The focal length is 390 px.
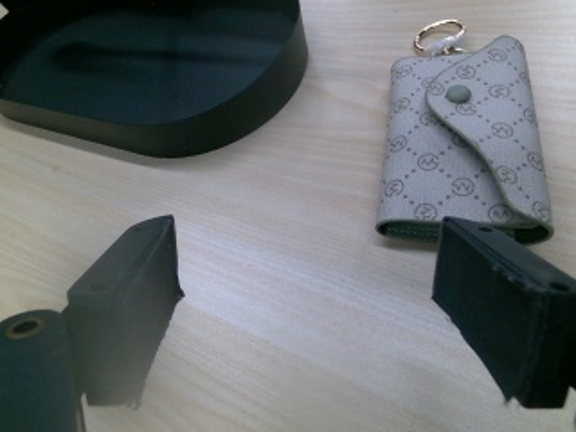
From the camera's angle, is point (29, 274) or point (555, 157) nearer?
point (555, 157)

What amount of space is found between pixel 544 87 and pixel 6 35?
1.374 feet

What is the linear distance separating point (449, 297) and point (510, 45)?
0.156 metres

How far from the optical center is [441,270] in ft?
0.323

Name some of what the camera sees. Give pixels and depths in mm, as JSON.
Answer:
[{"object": "pouch", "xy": [461, 153], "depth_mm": 169}]

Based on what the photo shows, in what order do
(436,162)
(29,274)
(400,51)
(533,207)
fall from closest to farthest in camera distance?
(533,207) < (436,162) < (29,274) < (400,51)

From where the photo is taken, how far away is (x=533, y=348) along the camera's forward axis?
6.8cm

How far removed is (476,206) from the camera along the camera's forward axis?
0.157 m

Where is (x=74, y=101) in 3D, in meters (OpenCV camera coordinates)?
(-0.165, -0.088, 0.293)

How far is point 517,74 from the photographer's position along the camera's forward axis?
0.183 meters

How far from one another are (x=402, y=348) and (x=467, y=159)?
0.083 meters

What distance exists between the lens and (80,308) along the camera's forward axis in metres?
0.064

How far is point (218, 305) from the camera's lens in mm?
181

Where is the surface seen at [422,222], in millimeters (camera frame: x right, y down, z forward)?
(54, 3, 162)

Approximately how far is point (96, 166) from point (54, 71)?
140mm

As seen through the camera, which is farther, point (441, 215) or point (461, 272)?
point (441, 215)

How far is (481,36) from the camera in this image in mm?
234

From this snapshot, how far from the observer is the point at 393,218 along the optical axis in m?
0.165
